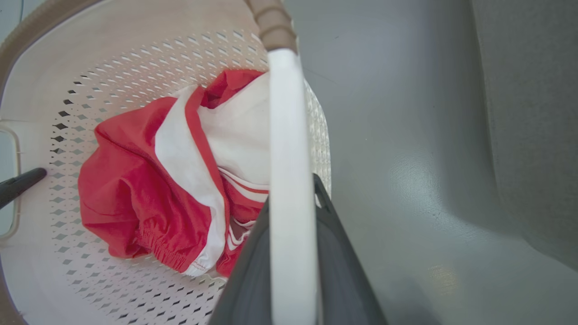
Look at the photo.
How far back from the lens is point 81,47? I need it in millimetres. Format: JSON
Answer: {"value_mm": 136}
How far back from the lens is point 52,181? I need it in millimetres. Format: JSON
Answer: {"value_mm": 171}
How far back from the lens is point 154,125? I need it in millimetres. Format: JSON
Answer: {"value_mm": 175}
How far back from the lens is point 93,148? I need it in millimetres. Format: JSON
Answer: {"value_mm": 187}
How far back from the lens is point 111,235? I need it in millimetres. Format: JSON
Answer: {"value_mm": 182}
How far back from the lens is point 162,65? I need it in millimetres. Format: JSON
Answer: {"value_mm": 161}
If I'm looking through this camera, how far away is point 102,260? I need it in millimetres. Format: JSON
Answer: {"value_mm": 189}
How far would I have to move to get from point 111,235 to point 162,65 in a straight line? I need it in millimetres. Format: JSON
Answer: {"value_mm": 147}
